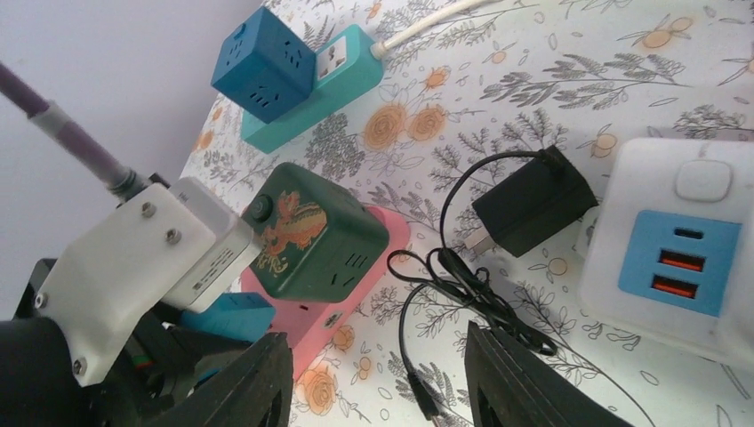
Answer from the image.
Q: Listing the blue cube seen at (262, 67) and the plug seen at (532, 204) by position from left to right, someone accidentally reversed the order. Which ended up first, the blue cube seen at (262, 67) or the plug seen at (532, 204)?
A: the plug
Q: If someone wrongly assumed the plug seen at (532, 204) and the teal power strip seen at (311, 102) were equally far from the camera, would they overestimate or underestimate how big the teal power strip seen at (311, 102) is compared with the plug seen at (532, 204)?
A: underestimate
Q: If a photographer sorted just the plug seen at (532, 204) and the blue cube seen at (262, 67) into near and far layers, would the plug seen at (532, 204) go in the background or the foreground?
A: the foreground
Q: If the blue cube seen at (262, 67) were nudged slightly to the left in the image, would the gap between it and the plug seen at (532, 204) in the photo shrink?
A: no
